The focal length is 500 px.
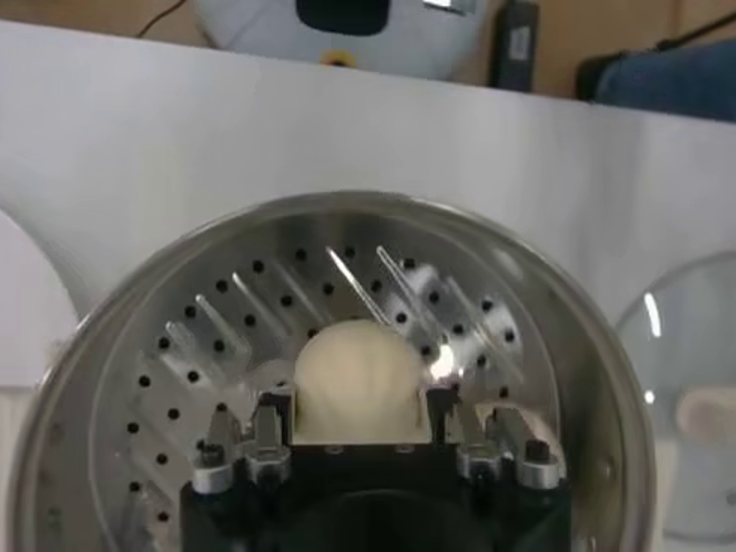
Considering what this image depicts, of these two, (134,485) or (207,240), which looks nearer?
(207,240)

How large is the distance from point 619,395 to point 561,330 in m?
0.05

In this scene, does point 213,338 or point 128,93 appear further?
point 128,93

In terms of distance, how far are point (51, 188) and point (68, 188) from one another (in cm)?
1.3

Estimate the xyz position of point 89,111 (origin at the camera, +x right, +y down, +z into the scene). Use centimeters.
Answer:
(-22.3, -13.1, 38.0)

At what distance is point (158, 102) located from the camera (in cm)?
38.9

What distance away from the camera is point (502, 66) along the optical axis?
1.13m

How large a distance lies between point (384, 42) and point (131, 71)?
623 mm

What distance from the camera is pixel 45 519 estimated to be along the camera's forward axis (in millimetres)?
214

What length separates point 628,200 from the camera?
1.562 feet

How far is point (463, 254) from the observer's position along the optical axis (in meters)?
0.29

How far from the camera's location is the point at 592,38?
1.23 metres

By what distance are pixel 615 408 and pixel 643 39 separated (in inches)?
51.78

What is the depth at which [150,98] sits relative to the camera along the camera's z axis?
388 mm

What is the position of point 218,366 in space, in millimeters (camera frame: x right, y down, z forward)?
(-85, 51, 275)

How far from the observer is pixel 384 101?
42.5 centimetres

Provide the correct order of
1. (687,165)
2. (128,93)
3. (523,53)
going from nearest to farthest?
(128,93) < (687,165) < (523,53)

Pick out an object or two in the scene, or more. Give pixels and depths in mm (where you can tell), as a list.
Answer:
- perforated tray (227,324): 273 mm
- cream-white baozi (359,374)
